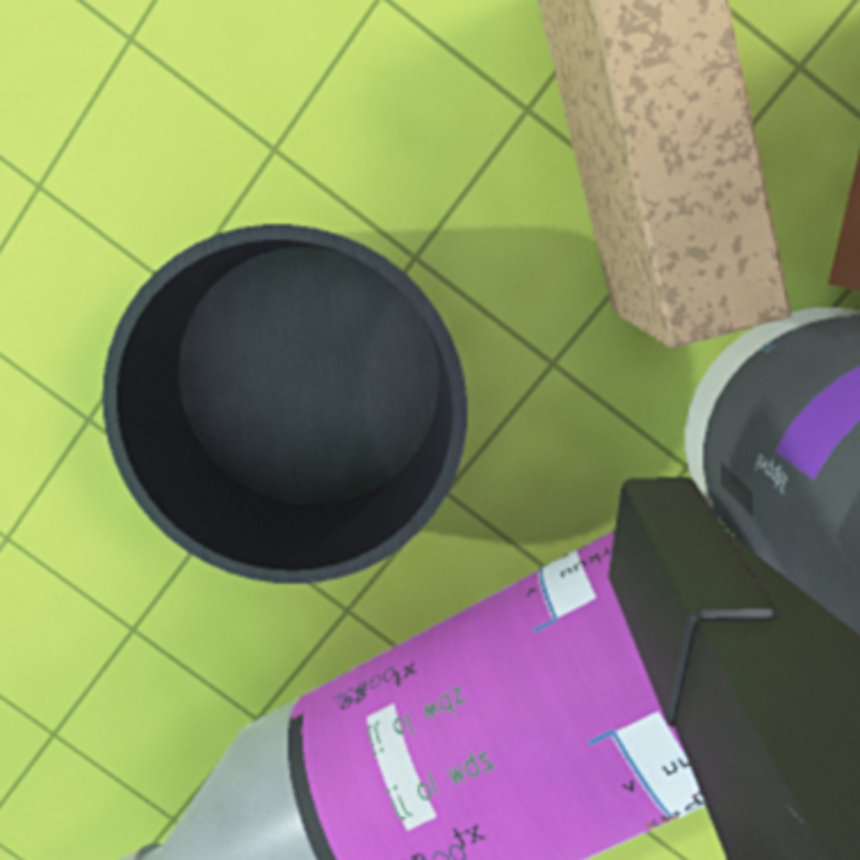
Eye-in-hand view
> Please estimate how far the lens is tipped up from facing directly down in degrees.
15 deg
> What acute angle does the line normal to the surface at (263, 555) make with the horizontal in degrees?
5 deg
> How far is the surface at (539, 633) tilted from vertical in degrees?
28 deg
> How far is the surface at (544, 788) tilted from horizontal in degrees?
8 deg
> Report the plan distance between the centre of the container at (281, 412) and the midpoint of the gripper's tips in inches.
0.6 in
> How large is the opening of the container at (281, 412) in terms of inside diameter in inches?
2.9 in
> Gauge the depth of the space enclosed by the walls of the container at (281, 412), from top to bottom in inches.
1.4 in
